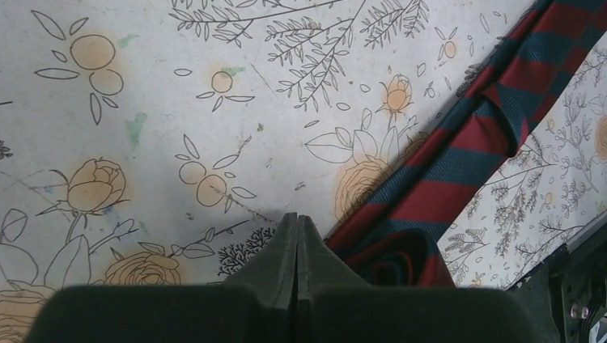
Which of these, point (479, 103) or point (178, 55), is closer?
point (178, 55)

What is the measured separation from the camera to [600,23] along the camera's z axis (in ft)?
0.845

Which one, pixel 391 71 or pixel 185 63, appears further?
pixel 391 71

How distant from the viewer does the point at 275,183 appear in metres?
0.148

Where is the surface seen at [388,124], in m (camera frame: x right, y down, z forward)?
(0.043, -0.024, 0.176)

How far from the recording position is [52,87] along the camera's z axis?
4.28 inches

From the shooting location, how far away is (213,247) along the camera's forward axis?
137 mm

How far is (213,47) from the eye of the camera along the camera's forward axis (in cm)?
13.2

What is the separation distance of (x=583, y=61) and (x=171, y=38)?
0.301 m

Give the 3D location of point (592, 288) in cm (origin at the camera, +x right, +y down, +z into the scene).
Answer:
(23.9, 9.7, 28.3)

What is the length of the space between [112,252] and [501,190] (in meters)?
0.225

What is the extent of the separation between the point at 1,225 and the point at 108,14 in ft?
0.244

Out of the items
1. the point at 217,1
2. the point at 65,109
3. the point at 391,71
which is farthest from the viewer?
the point at 391,71

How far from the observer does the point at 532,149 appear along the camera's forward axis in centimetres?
24.2

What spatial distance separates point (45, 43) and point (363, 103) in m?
0.124

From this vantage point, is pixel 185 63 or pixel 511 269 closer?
pixel 185 63

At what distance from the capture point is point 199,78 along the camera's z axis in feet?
0.427

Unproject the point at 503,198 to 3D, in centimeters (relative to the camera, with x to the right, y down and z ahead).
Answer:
(13.3, 1.8, 22.9)

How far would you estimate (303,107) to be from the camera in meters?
0.152

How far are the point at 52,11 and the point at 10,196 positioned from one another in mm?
58

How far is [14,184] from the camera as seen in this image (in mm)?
106

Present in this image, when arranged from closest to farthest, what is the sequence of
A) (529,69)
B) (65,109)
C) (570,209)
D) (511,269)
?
1. (65,109)
2. (529,69)
3. (511,269)
4. (570,209)
